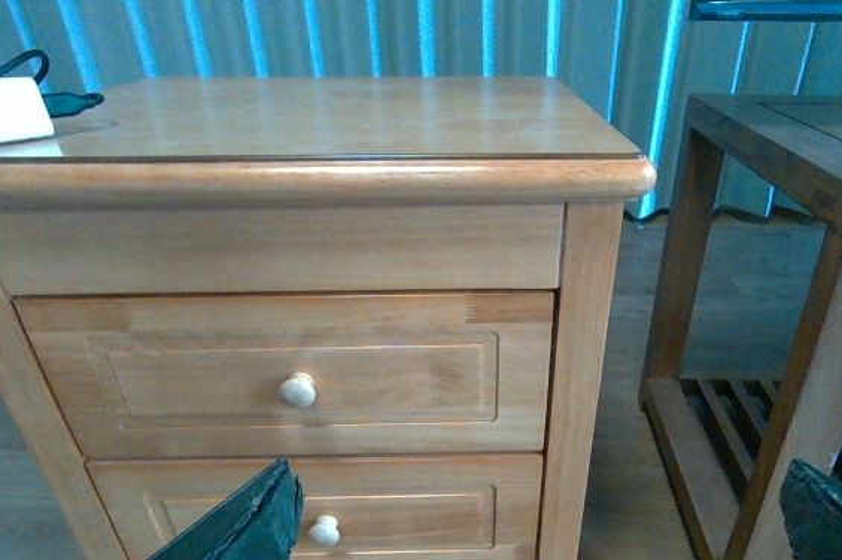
With col = 1 - int(2 * x / width), which index would the drawer @ <167, 377> get, column 0 or column 1? Answer in JSON.
=> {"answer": "column 1"}
To remove the white charger from the shot by discarding one half, right or left, which half goes? Answer in JSON.
=> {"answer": "left"}
